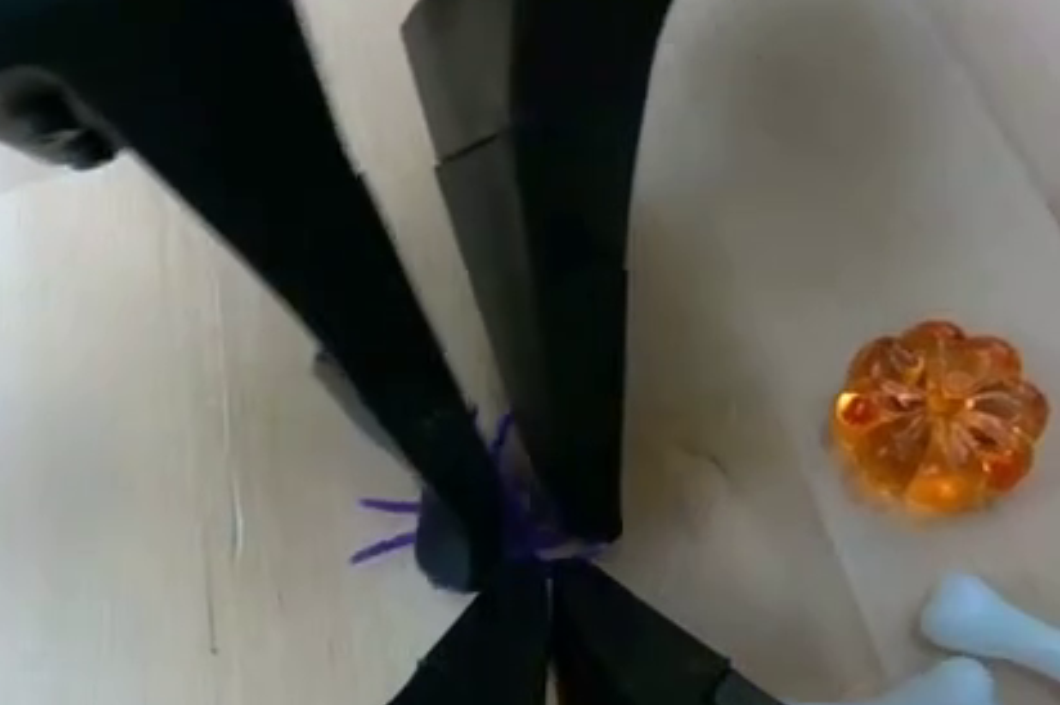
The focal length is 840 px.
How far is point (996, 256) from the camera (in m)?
0.111
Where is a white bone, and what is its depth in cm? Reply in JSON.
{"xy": [973, 623], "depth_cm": 9.6}
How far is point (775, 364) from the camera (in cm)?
11.3
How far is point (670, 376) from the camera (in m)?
0.115
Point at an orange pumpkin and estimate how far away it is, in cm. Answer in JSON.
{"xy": [940, 410], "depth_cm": 9.9}
